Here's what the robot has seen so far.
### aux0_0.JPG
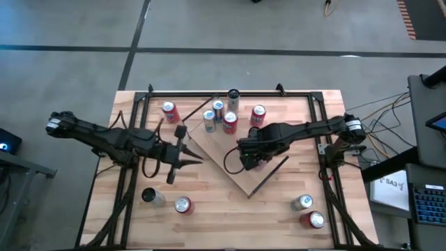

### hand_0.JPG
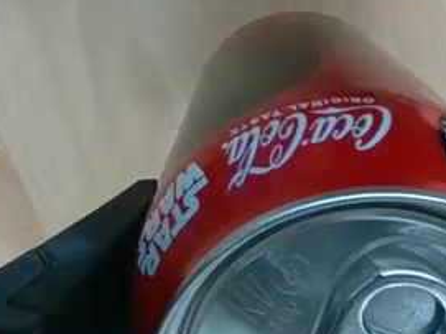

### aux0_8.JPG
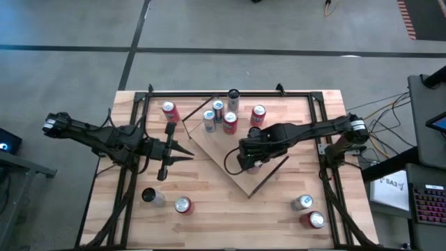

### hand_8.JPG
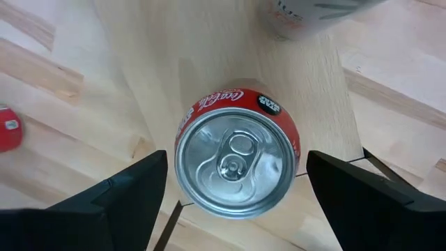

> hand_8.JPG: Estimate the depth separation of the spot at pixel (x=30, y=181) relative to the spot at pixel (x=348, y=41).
~10.0cm
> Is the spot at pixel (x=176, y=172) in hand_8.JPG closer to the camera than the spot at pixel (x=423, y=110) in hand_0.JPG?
no
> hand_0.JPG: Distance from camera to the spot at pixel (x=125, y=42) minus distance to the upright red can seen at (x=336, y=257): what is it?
~14.0cm
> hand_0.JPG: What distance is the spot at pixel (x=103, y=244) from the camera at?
~8.0cm
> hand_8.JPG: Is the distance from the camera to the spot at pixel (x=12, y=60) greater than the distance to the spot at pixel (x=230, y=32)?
yes
